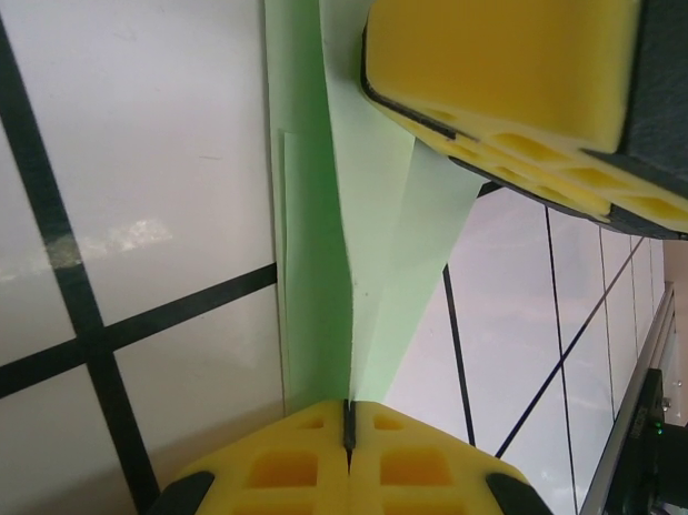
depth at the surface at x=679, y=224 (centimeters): 7.5
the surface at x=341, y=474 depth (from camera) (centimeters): 6.3
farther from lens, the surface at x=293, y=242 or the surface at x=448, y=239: surface at x=448, y=239
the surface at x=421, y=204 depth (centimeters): 12.7
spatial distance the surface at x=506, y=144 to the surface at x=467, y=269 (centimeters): 8.2
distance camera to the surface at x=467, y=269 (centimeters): 14.9
